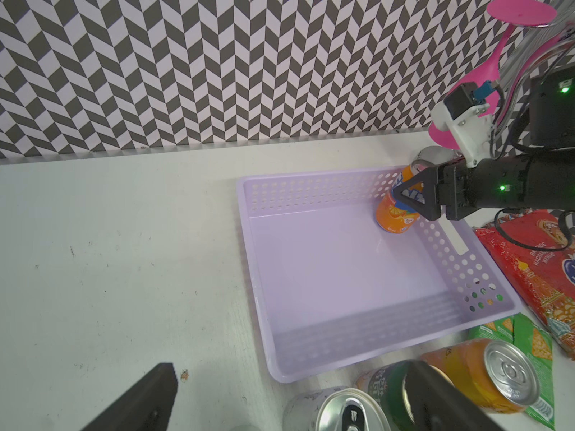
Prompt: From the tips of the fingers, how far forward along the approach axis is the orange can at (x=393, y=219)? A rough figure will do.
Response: About 33 centimetres along the axis.

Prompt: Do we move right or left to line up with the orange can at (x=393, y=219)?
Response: My answer: right.

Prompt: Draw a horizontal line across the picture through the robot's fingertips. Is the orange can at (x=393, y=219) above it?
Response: Yes.

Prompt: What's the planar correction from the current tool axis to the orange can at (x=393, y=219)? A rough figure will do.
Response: You'd move 20 centimetres to the right and 9 centimetres down.

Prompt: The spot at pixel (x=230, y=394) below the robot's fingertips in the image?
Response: Yes.

